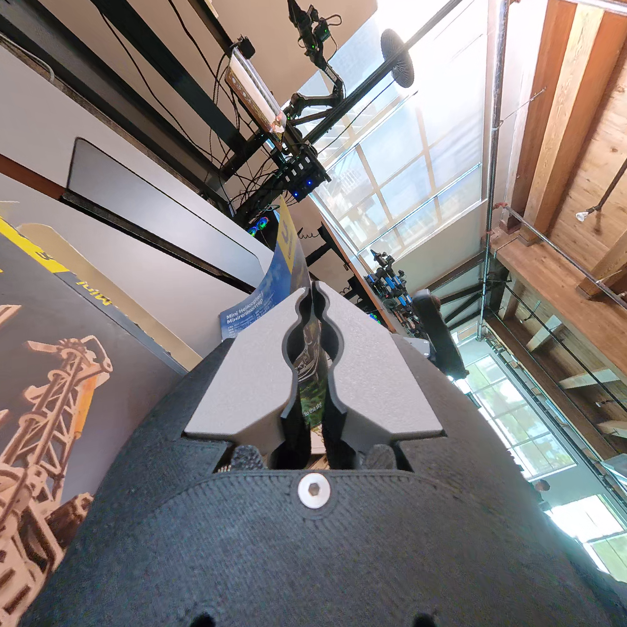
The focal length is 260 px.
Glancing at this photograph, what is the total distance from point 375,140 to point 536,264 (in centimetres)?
367.8

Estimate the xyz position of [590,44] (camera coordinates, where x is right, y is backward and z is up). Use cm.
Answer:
(214.1, -203.3, 207.8)

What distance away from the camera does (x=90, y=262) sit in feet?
0.604

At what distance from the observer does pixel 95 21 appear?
1469 mm

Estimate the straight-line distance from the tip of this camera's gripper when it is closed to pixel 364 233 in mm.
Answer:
3962

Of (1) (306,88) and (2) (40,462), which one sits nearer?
(2) (40,462)

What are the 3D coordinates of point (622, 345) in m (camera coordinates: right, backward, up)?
(4.314, -3.671, -0.454)

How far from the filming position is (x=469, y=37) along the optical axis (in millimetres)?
2273

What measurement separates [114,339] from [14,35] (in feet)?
5.431

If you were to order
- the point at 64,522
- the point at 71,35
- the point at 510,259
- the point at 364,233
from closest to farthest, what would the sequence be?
the point at 64,522 < the point at 71,35 < the point at 364,233 < the point at 510,259

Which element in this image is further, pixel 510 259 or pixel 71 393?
pixel 510 259

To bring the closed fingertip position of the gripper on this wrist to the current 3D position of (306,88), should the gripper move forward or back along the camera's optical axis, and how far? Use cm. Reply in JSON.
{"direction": "forward", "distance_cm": 202.1}

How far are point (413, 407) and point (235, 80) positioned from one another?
1264mm

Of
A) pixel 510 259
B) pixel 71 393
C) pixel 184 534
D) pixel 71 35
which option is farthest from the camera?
pixel 510 259

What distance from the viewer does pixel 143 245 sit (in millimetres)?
239

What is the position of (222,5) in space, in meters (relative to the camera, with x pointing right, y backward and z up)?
(-0.551, -1.594, 1.869)

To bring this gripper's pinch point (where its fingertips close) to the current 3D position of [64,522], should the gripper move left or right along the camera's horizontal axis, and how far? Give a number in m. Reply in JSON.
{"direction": "left", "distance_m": 0.077}

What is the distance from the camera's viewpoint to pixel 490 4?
2.128 m

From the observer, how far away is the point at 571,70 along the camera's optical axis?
2.266 m

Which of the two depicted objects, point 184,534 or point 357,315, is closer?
point 184,534

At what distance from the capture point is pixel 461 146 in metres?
3.209

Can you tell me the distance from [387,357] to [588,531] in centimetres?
808.9

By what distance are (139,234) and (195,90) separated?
1.876 meters

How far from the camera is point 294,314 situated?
0.351 ft

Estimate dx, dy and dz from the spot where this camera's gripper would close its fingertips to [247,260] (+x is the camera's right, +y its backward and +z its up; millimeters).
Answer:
(-105, -261, 67)

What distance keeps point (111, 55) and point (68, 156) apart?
221.2 centimetres

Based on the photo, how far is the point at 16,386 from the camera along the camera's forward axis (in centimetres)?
9.0
